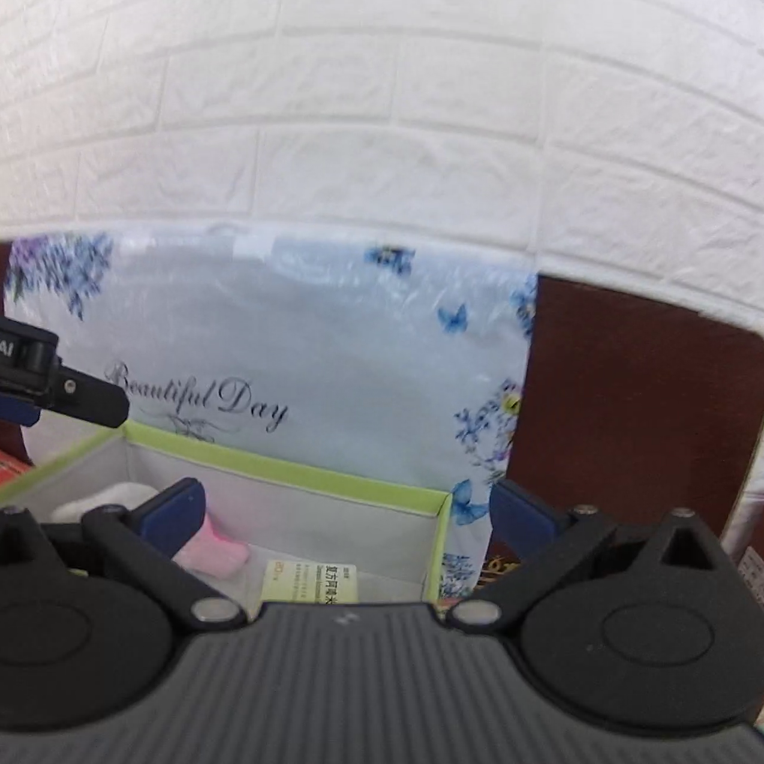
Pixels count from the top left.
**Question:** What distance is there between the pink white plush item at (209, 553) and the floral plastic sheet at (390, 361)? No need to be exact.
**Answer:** 20 cm

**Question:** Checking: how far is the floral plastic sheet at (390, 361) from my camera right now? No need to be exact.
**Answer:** 28 cm

